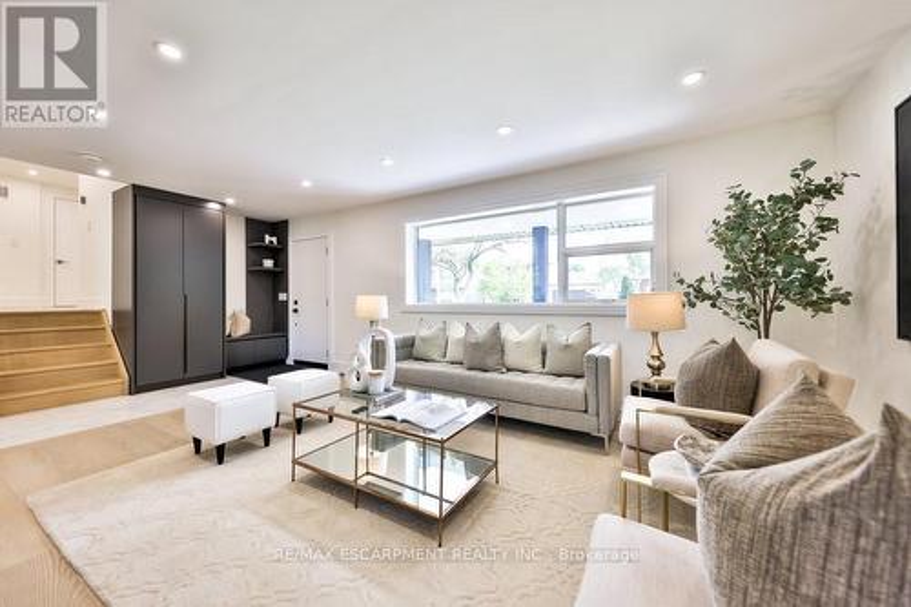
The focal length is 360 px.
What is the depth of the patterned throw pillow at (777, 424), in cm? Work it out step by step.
Edge pixels: (703, 473), (817, 384)
True size ≈ 31.2 cm
Size in pixels = √((817 - 703)² + (473 - 384)²) = 145 px
Distance from the camera = focal length · true size / size in pixels = 360 · 31.2 / 145 = 77.5 cm
